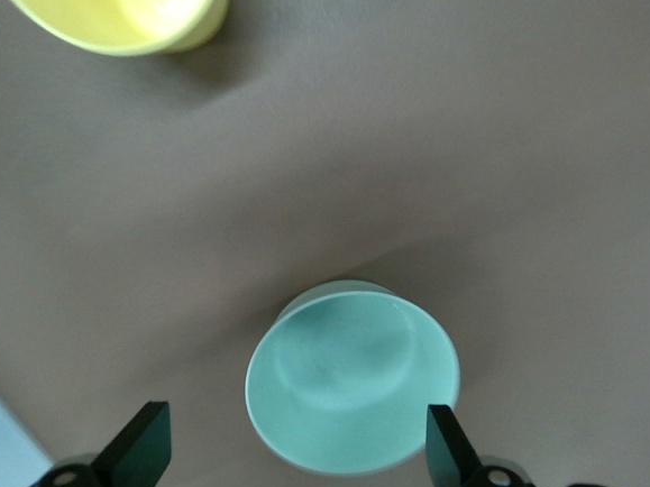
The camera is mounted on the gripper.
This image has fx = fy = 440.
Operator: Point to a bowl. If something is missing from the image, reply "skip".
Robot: x=350, y=391
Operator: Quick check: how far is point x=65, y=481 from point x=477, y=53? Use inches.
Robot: Close to 9.7 inches.
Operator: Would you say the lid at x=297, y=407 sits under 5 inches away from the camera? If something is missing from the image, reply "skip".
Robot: skip
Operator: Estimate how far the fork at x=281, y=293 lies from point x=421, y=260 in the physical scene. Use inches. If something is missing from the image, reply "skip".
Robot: skip
